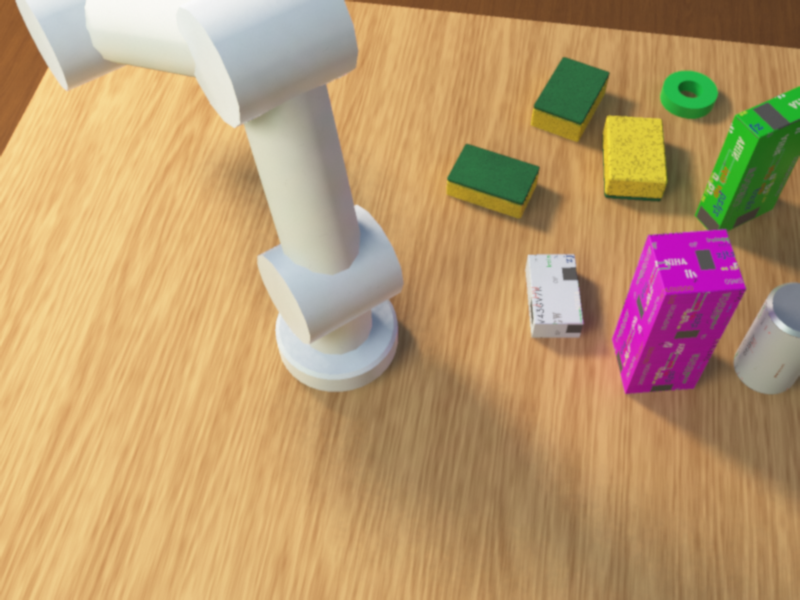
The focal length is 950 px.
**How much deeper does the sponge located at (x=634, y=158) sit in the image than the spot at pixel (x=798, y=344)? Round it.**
roughly 23 cm

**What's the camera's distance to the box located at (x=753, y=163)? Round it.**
roughly 102 cm

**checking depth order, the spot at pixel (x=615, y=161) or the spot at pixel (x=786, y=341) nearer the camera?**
the spot at pixel (x=786, y=341)

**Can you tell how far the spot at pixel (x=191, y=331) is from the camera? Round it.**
roughly 106 cm

